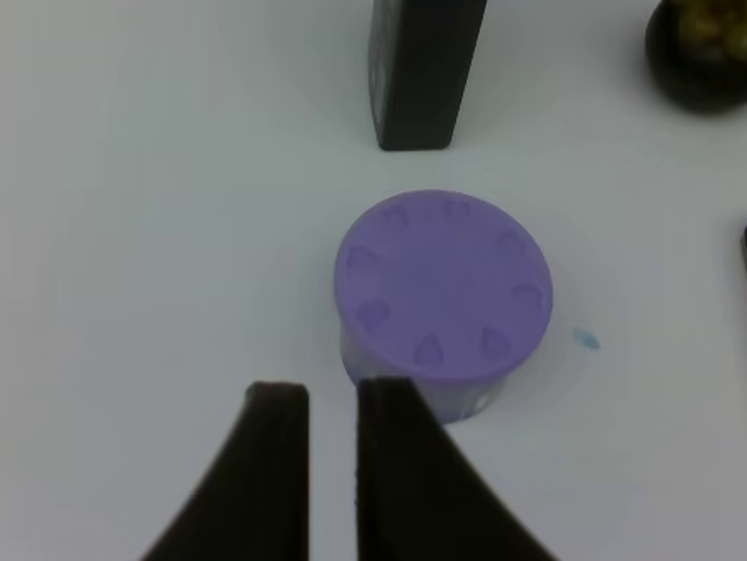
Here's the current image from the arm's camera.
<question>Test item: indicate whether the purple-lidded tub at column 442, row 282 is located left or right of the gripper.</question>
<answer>Right</answer>
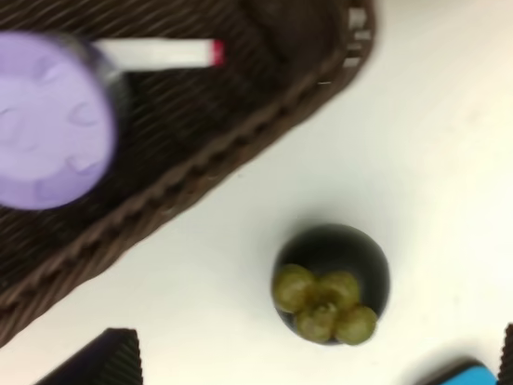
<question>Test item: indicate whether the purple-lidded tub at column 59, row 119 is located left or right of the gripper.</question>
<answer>Left</answer>
